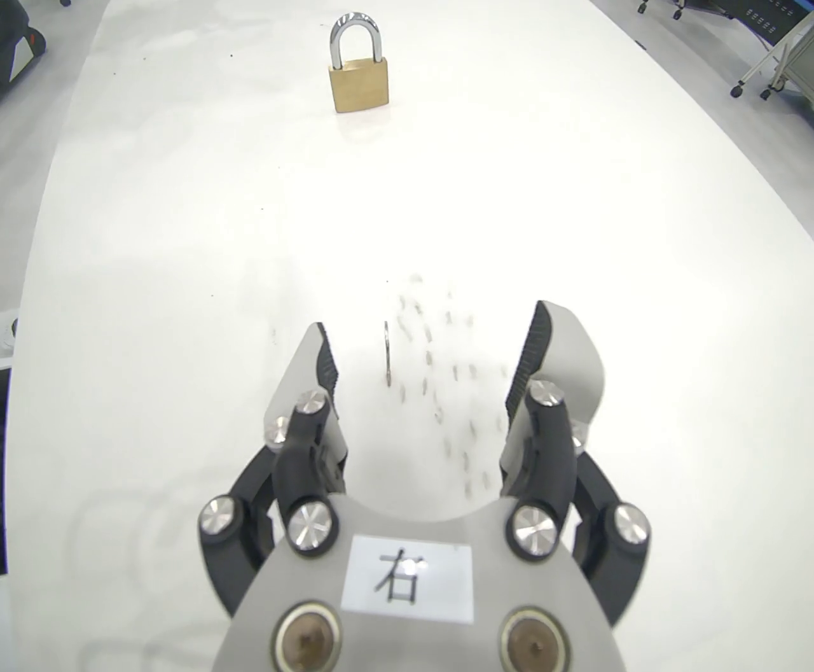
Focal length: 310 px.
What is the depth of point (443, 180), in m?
0.222
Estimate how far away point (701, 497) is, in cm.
14.8
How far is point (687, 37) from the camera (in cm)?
205.8
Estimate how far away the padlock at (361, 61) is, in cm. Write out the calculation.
True size ≈ 4.2 cm
Opposite edges: (330, 64), (386, 60)
Size in the image = √((386 - 330)² + (64 - 60)²) = 56 px
Distance from the camera = focal length · true size / size in the image = 310 · 4.2 / 56 = 23.2 cm
